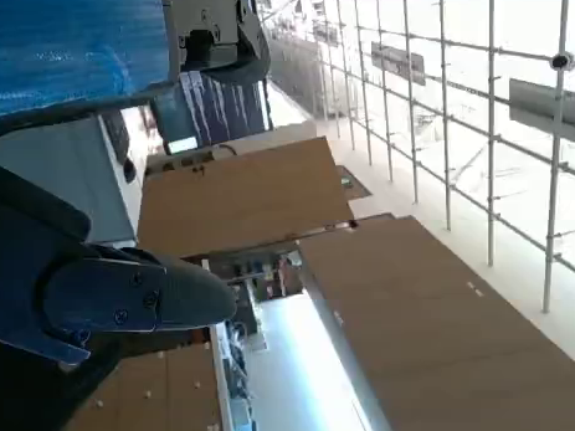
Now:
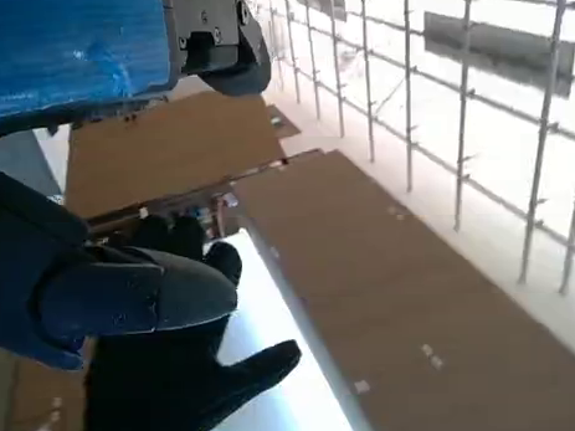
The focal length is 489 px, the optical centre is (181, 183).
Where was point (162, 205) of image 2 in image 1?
[223, 257]
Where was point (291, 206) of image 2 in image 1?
[358, 271]
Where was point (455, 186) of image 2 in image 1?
[544, 265]
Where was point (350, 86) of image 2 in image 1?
[426, 151]
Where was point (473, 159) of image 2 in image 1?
[565, 237]
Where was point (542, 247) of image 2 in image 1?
out of view
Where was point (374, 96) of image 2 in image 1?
[452, 162]
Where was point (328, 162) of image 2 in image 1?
[399, 226]
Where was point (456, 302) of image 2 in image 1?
[545, 395]
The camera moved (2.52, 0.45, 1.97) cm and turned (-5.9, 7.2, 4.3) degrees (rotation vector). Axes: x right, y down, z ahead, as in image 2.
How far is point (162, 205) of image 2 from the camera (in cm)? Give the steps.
Match in image 1: (223, 257)
Lens distortion: small
Without the rotation = (223, 257) rotated by (5.9, -7.2, -4.3) degrees = (165, 205)
Disparity in x = 165 - 162 = 3 px, too small to triangulate
Estimated depth ≈ 338.3 cm
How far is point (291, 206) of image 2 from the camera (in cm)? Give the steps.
Match in image 1: (358, 271)
Lens distortion: small
Without the rotation = (358, 271) rotated by (5.9, -7.2, -4.3) degrees = (293, 207)
Disparity in x = 293 - 291 = 2 px, too small to triangulate
Estimated depth ≈ 286.8 cm
